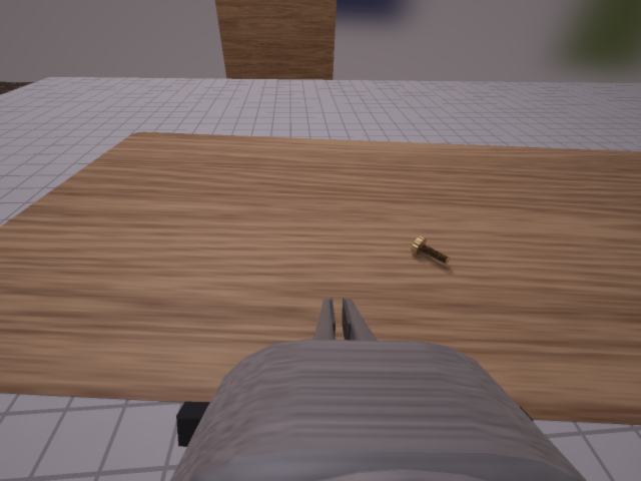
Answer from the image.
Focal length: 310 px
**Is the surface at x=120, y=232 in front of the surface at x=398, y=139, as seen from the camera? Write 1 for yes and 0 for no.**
1

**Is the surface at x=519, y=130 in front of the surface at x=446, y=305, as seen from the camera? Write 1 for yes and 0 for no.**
0

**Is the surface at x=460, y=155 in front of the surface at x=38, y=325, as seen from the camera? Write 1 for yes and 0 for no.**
0

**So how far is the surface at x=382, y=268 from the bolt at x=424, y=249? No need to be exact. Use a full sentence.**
The 3D distance between the surface at x=382, y=268 and the bolt at x=424, y=249 comes to 35 mm.

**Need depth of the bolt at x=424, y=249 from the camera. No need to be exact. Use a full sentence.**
As far as I can tell, the bolt at x=424, y=249 is 224 mm from the camera.

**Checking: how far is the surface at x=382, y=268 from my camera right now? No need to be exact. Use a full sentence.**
The camera is separated from the surface at x=382, y=268 by 219 mm.

